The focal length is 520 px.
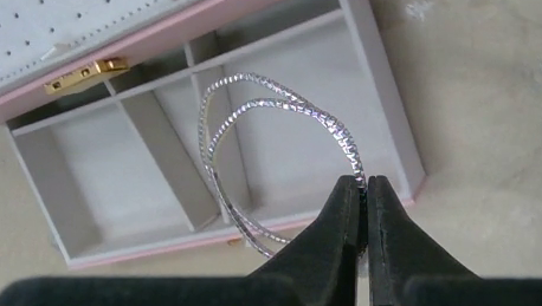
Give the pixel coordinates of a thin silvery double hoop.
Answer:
(253,77)

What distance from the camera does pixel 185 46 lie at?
0.24 metres

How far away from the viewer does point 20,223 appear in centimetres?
39.2

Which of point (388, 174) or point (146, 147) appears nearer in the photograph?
point (388, 174)

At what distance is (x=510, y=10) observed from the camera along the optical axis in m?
0.20

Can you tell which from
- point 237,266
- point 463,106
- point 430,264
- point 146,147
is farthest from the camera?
point 237,266

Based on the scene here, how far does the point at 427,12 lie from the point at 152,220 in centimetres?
20.4

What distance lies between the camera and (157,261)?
0.34 metres

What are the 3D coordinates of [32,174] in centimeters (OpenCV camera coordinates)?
(-13.2, 1.2, 32.2)

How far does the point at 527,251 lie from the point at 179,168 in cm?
18.2

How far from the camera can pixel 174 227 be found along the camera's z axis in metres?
0.31

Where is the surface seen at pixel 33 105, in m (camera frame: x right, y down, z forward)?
(-0.117, -0.024, 0.283)

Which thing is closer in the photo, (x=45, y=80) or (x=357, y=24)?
(x=357, y=24)

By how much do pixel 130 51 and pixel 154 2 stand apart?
28mm

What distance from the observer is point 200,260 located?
1.062ft

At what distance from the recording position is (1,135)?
377 millimetres

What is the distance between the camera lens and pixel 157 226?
0.33 metres

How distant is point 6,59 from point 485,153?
8.39 inches
